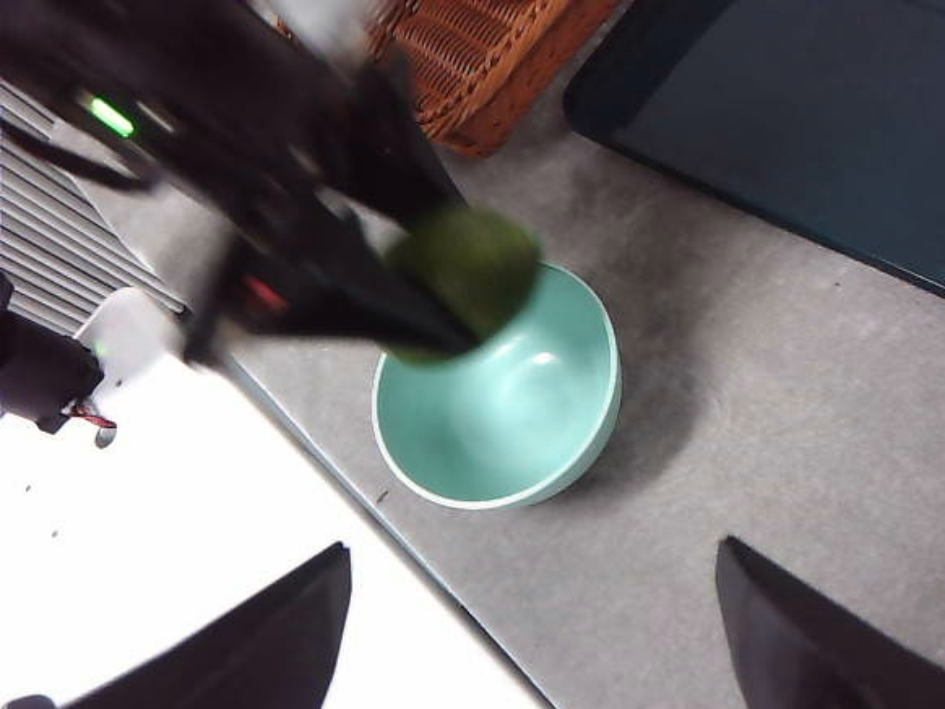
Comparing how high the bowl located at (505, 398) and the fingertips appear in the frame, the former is higher.
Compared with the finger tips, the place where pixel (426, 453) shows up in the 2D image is higher.
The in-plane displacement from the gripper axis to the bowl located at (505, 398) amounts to 1 centimeter left and 7 centimeters down.
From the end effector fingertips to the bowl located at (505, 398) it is 26 centimeters.
